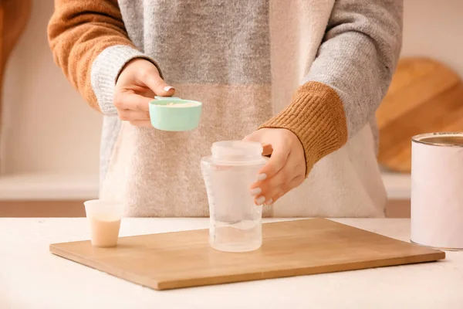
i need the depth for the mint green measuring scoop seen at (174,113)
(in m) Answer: 1.414
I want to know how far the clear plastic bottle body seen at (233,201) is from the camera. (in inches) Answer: 54.7
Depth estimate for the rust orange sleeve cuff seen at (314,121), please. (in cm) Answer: 146.7
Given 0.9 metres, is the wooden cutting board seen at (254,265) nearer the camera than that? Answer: No
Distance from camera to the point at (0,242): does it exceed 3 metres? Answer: No
